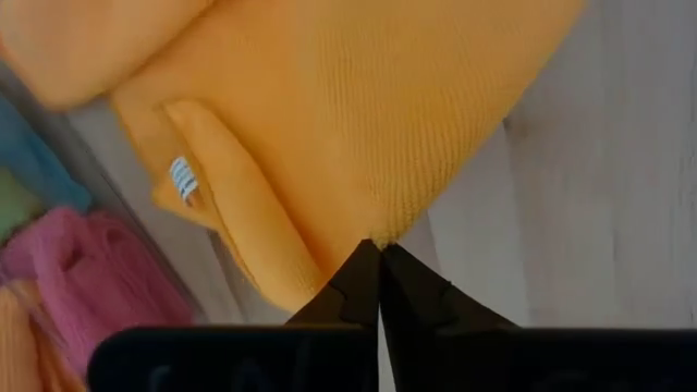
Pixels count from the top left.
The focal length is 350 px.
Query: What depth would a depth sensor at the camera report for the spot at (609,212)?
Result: 7.1 in
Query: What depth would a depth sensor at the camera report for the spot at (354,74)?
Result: 5.8 in
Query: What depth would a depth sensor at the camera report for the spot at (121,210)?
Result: 8.9 in
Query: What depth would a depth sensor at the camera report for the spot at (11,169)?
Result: 7.2 in
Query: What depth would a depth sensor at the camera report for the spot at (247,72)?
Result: 7.1 in
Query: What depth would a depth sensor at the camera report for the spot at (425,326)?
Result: 2.4 in
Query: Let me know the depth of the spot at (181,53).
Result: 7.3 in
